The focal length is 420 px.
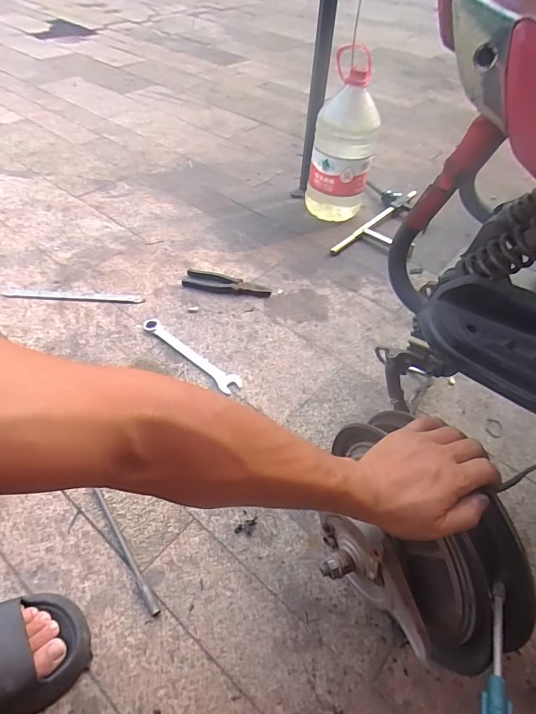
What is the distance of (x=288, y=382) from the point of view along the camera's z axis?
0.782 m

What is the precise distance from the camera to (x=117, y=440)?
0.781 feet

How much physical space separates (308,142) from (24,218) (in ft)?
2.537

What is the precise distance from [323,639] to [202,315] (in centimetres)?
60.3

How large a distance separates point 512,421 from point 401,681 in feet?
1.522

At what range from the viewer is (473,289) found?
0.438 metres

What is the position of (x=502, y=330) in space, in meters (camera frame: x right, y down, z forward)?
(0.243, -0.027, 0.437)

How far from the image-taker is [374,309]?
0.936m

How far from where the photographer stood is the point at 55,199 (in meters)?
1.113

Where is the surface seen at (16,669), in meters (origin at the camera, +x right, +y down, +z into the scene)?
(-0.263, 0.327, 0.442)

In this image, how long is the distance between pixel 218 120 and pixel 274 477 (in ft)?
5.291

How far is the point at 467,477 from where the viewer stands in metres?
0.354

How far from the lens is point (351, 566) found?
44.6 cm

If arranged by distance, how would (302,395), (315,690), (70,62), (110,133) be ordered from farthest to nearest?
(70,62) > (110,133) > (302,395) > (315,690)

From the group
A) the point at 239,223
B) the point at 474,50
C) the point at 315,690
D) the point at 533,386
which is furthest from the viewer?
the point at 239,223

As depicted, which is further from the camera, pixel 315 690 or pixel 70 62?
pixel 70 62

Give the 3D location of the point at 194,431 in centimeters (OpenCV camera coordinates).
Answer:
(-4.6, 4.7, 26.6)

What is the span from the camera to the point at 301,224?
114.1 cm

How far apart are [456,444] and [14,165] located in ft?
4.472

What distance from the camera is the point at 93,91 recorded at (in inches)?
64.81

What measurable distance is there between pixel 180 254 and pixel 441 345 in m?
0.729

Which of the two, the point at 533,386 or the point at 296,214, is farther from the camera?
the point at 296,214

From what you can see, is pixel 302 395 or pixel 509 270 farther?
pixel 302 395
